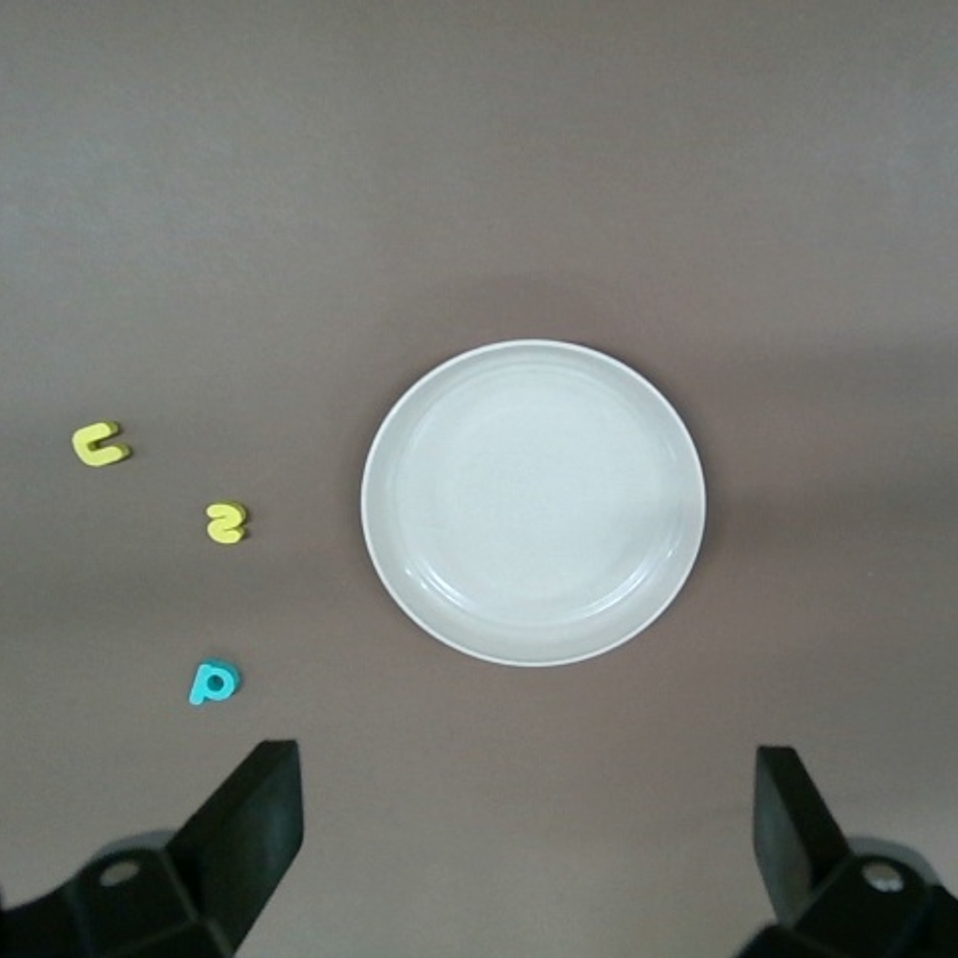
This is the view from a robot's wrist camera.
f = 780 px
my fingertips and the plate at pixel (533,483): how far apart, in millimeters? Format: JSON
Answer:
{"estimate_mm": 305}
